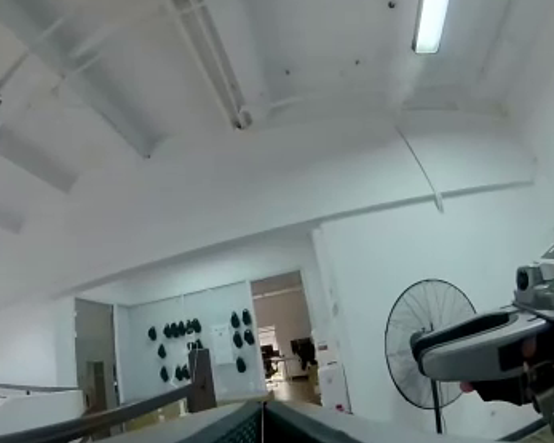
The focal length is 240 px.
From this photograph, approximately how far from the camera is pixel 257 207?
6.815 ft

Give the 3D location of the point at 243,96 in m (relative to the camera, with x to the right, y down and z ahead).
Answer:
(-0.290, -1.166, 2.213)

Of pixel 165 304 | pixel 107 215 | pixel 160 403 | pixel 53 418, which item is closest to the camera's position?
pixel 160 403

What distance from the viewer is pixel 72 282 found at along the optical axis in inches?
84.48

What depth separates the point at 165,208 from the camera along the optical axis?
7.447 feet

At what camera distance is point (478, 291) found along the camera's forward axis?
1.531m

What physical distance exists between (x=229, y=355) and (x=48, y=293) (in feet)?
8.971

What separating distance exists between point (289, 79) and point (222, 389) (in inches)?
162.17

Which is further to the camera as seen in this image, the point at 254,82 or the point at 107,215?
the point at 107,215

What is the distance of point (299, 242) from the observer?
3966 mm

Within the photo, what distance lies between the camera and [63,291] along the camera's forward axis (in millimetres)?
2160

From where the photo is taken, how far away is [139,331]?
3.681 meters

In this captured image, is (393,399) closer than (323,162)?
Yes

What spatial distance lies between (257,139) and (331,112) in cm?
77.6

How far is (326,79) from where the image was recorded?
7.489 feet

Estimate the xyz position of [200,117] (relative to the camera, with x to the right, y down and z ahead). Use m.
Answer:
(-0.797, -1.147, 2.547)

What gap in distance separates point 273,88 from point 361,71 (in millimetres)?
844

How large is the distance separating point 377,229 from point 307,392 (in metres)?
4.235

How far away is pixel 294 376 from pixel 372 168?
5.340 meters

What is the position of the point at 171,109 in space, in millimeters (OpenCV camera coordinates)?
(-1054, -1204, 2378)

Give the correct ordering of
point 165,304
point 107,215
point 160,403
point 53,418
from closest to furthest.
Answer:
point 160,403
point 53,418
point 107,215
point 165,304

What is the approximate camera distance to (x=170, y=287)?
3.942 m

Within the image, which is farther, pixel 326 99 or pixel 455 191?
pixel 326 99
